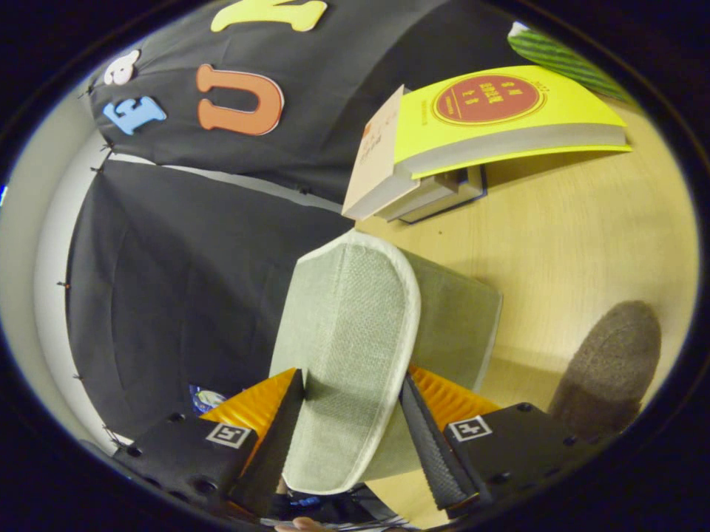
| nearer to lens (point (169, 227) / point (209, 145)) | point (209, 145) |
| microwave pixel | not in the image |
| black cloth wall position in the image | (183, 280) |
